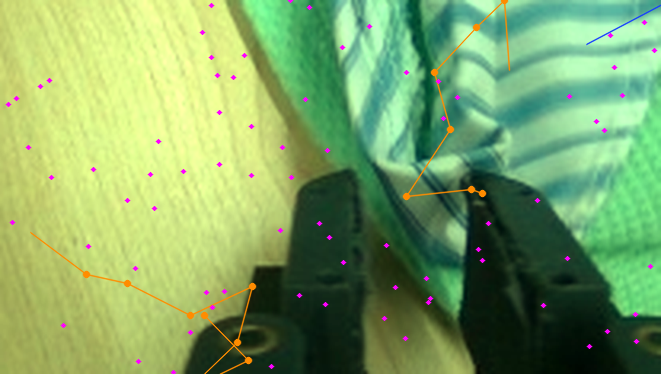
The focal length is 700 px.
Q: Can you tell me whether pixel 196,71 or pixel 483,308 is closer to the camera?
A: pixel 483,308
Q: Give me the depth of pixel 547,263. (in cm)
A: 7.5 cm
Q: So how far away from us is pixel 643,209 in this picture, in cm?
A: 12.5 cm
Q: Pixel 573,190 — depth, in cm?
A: 10.9 cm
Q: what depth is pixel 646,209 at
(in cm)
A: 12.5 cm
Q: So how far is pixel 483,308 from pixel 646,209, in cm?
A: 5.6 cm
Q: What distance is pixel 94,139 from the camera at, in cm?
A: 11.6 cm
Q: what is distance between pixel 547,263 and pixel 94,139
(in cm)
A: 7.7 cm
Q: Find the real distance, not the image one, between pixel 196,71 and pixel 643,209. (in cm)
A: 8.5 cm
